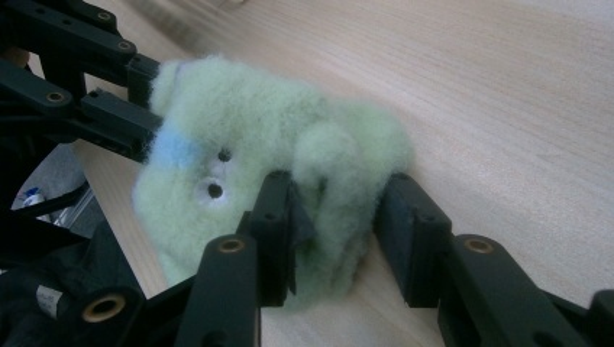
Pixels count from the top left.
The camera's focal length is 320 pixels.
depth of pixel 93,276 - 295 mm.
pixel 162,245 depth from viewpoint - 107 mm.
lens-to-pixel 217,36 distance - 187 mm.
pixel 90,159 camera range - 206 mm.
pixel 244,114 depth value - 114 mm.
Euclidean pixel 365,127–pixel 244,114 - 45 mm.
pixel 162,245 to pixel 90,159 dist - 140 mm.
